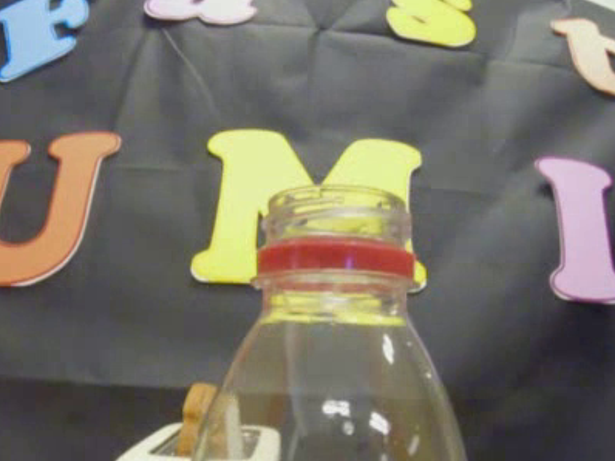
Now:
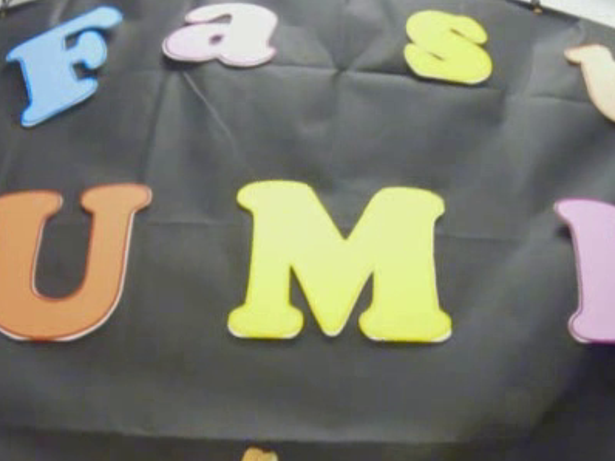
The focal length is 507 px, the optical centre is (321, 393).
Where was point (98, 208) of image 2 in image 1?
[65, 155]
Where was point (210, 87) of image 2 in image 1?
[188, 43]
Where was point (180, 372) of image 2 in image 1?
[137, 317]
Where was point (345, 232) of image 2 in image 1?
[317, 179]
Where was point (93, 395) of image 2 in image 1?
[47, 342]
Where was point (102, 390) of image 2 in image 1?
[56, 337]
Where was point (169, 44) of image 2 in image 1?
[151, 4]
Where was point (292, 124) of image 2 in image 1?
[269, 77]
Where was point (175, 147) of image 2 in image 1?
[148, 98]
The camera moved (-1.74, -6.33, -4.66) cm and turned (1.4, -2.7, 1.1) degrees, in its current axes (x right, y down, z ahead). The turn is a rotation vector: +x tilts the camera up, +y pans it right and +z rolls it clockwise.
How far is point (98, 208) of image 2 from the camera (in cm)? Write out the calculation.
Same point in image 1: (65, 155)
Lens distortion: too large to triangulate
Depth ≈ 73.0 cm
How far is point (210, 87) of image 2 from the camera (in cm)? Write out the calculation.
Same point in image 1: (188, 43)
Lens distortion: too large to triangulate
Depth ≈ 74.5 cm
